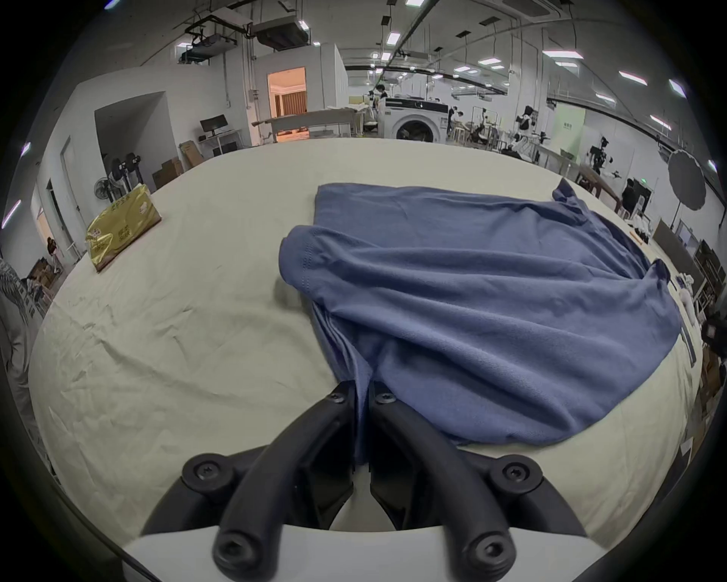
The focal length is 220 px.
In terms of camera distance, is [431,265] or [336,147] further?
[336,147]

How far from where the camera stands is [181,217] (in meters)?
0.240

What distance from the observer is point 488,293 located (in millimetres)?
174

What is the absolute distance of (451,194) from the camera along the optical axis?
0.239 meters

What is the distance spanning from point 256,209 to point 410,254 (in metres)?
0.193

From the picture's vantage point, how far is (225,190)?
0.307 metres

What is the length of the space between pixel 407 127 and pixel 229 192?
6.274 feet

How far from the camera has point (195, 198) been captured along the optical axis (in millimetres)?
297

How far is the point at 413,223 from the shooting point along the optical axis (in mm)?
203

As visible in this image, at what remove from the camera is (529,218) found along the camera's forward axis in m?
0.216

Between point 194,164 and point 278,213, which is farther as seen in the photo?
point 194,164

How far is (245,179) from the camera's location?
343 millimetres

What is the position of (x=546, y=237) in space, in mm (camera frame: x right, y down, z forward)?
(231, -68, 203)

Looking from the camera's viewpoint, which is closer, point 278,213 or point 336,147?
point 278,213

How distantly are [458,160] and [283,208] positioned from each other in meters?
0.491

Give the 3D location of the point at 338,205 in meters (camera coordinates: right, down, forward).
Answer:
(-0.028, -0.092, 0.218)

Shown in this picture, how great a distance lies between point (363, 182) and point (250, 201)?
0.539ft

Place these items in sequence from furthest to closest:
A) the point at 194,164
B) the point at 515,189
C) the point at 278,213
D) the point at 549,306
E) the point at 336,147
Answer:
the point at 194,164, the point at 336,147, the point at 515,189, the point at 278,213, the point at 549,306

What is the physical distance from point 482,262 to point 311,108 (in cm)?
696.1

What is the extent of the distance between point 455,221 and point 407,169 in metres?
0.208

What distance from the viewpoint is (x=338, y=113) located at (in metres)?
1.332

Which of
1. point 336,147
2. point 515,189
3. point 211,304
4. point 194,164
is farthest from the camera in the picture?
point 194,164

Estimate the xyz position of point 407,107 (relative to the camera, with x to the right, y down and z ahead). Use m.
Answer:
(0.370, -1.571, 1.361)
